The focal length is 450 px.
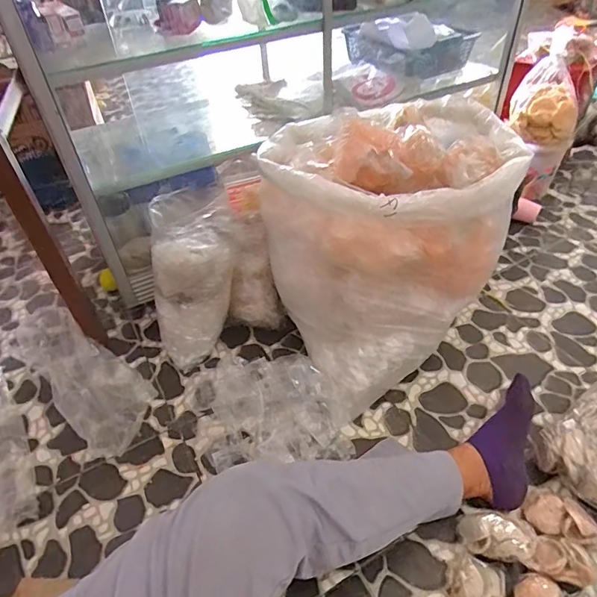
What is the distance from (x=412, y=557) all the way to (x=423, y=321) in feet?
1.32

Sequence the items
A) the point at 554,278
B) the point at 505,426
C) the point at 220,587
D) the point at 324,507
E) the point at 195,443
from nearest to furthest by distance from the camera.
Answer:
the point at 220,587
the point at 324,507
the point at 505,426
the point at 195,443
the point at 554,278

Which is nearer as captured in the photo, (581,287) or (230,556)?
(230,556)

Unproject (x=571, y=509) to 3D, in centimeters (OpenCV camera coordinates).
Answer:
(43.7, 33.8, 72.1)

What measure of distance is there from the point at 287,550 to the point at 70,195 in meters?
1.46

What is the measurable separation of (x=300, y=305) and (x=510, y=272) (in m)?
0.63

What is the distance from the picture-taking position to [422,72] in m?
1.17

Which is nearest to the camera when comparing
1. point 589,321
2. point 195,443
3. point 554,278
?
point 195,443

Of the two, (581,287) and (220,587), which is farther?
(581,287)

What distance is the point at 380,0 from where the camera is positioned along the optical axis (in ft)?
2.97

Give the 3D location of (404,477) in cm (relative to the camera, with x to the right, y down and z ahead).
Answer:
(16.2, 27.3, 68.4)

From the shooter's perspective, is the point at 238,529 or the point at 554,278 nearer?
the point at 238,529

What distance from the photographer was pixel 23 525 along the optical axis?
76.1 centimetres

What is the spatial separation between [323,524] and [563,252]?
40.63 inches

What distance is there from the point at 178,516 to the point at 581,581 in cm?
57.9

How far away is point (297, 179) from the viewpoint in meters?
0.78

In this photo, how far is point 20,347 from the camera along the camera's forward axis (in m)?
1.03

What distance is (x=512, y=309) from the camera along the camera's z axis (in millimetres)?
1103

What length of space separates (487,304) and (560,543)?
0.58 m

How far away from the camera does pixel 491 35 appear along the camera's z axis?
1.46 metres

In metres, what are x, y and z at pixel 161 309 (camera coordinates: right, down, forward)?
(-0.288, 0.023, 0.948)

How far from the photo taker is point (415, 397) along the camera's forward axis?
943 millimetres

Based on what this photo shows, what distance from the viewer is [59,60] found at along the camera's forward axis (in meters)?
0.69
